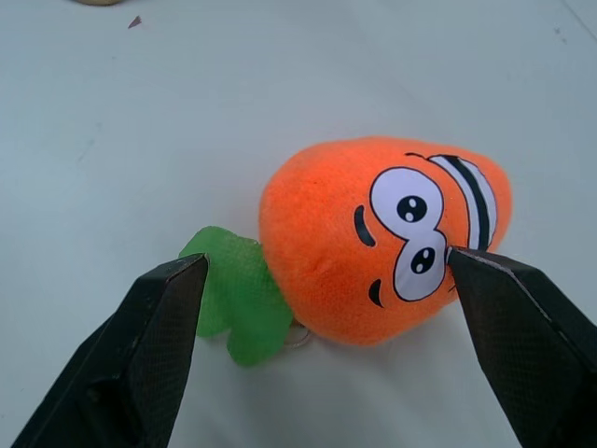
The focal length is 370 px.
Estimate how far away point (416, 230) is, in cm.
10.4
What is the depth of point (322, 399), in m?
0.124
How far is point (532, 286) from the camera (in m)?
0.070
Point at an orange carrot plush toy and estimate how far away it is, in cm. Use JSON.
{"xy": [364, 215], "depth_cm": 10.1}
